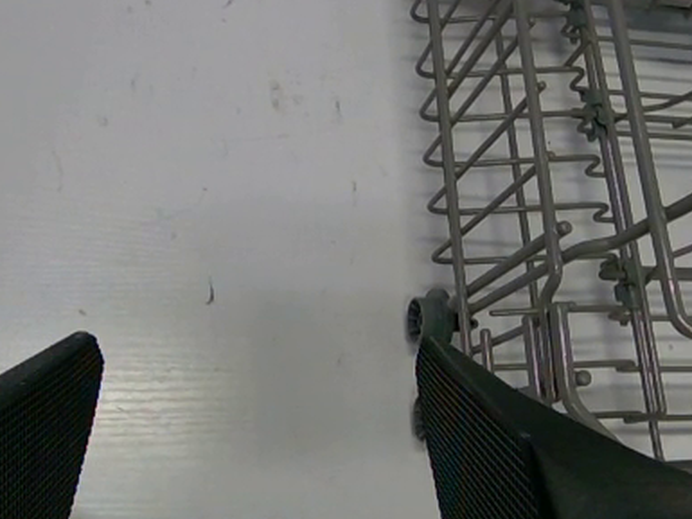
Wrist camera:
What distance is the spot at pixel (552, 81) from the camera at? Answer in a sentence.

The camera sees the spot at pixel (552, 81) at a depth of 466 millimetres.

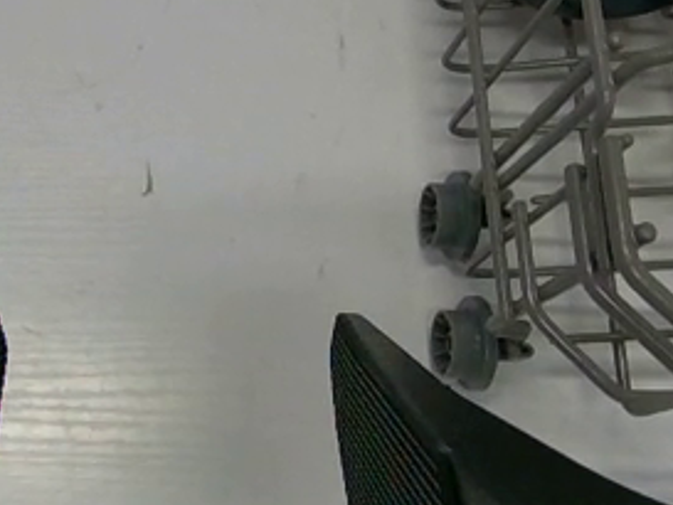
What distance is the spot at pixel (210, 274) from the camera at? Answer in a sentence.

The camera sees the spot at pixel (210, 274) at a depth of 390 millimetres.

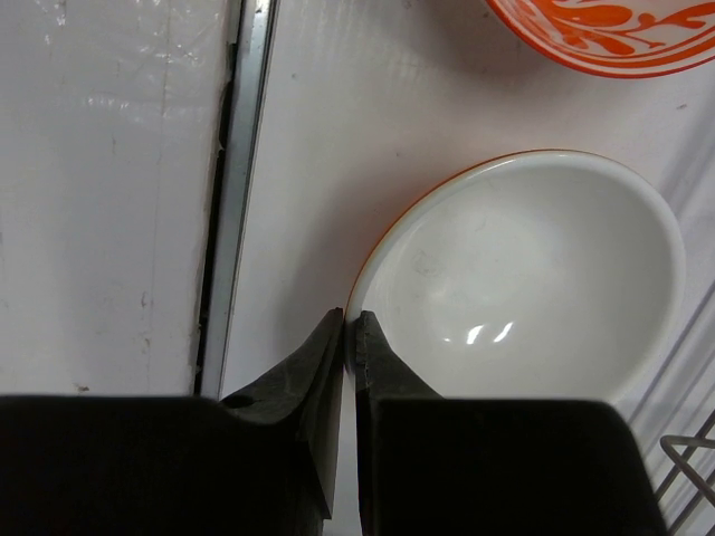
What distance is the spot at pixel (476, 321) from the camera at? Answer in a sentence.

The camera sees the spot at pixel (476, 321) at a depth of 180 millimetres.

